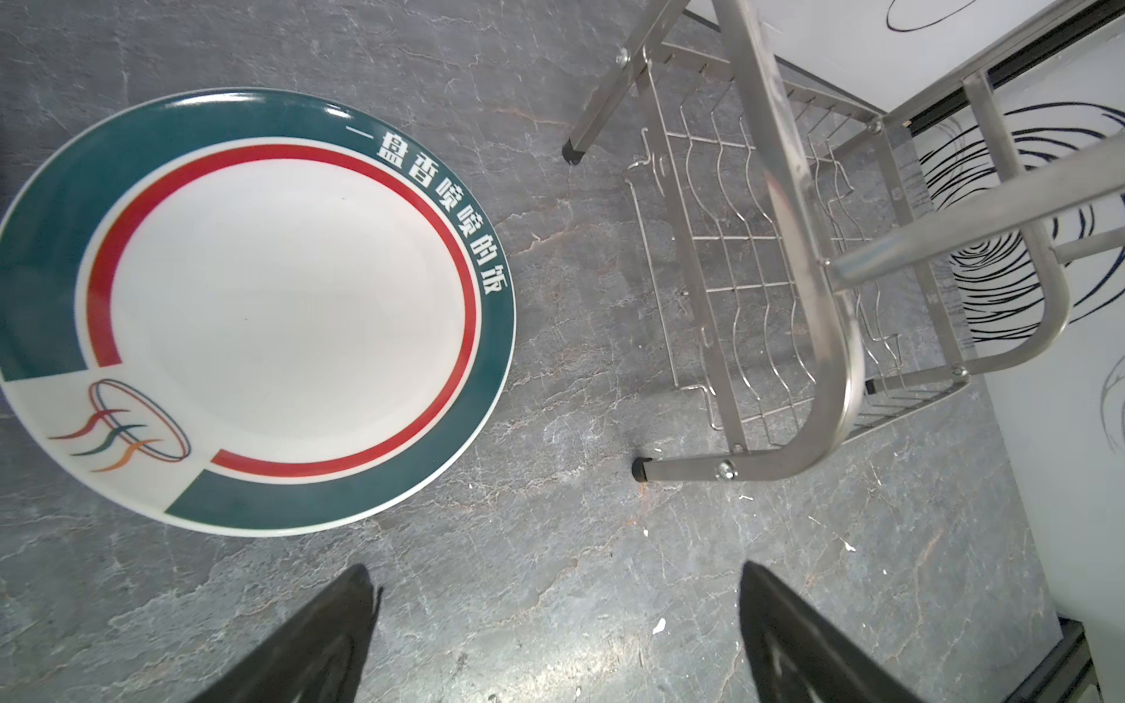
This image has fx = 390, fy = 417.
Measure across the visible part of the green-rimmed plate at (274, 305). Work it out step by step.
Physical span ≈ 19.7 cm
Edge pixels: (258, 89), (258, 536)
Apparent span = 536 - 89 = 447 px
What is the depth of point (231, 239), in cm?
19.2
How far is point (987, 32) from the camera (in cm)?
53.3
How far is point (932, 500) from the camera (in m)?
0.44
